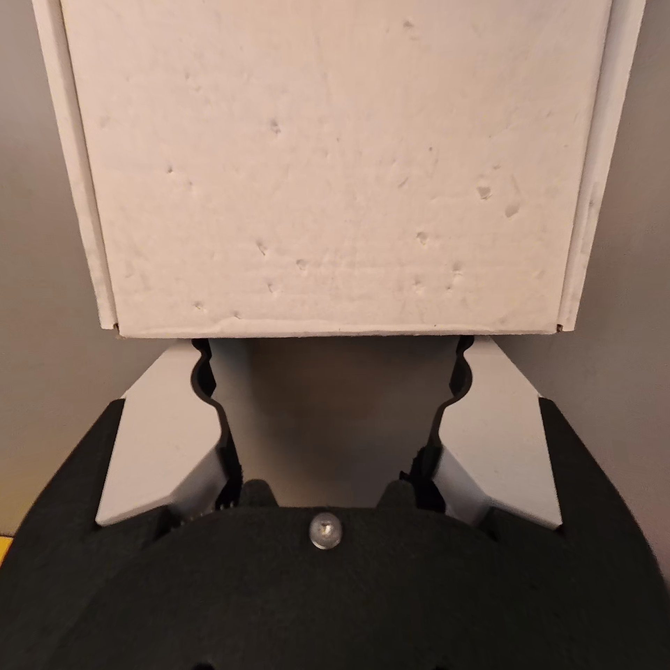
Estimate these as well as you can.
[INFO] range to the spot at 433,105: 79 millimeters
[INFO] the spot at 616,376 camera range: 150 millimeters
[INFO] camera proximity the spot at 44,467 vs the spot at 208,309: the spot at 208,309
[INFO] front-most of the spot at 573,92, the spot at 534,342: the spot at 573,92
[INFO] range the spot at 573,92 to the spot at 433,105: 38 millimeters
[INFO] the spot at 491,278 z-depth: 90 millimeters
